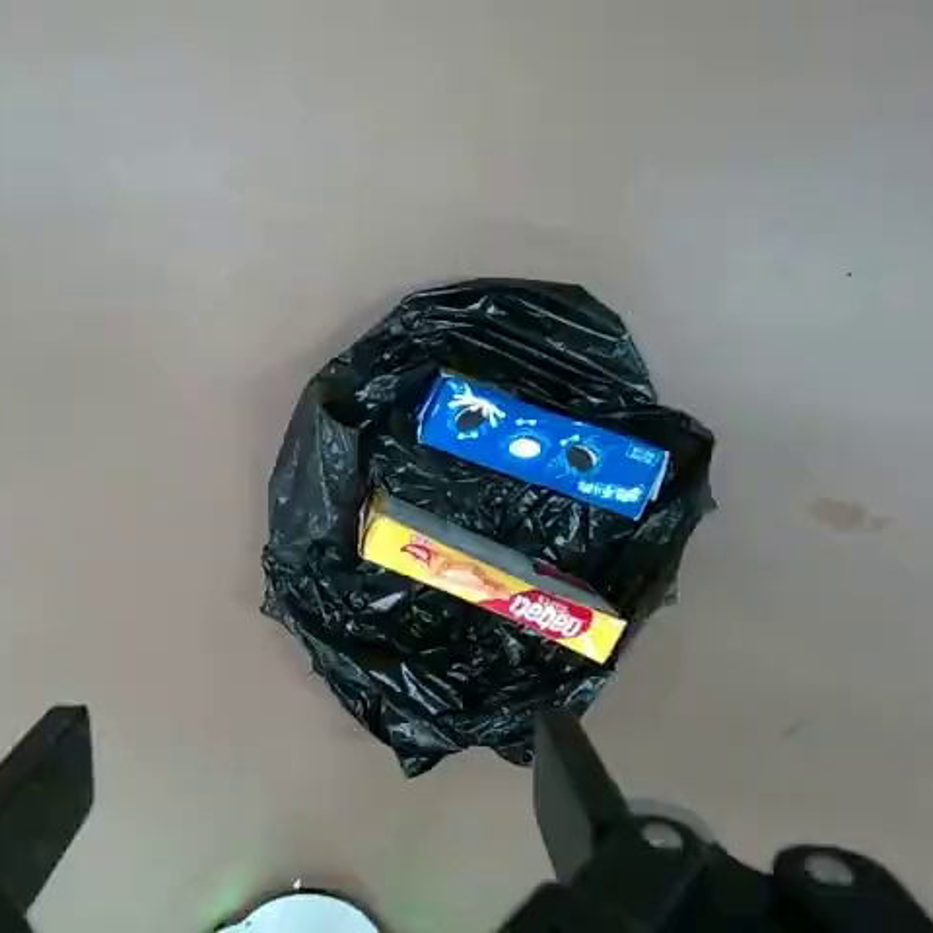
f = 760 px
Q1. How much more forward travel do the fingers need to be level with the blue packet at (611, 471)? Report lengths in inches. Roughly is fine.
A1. Estimated 15 in.

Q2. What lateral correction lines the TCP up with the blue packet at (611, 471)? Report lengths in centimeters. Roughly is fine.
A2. 18 cm to the right, roughly.

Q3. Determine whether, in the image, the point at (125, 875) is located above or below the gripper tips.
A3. The point at (125, 875) appears below the gripper tips in the image.

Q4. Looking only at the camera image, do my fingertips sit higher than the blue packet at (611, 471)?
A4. No.

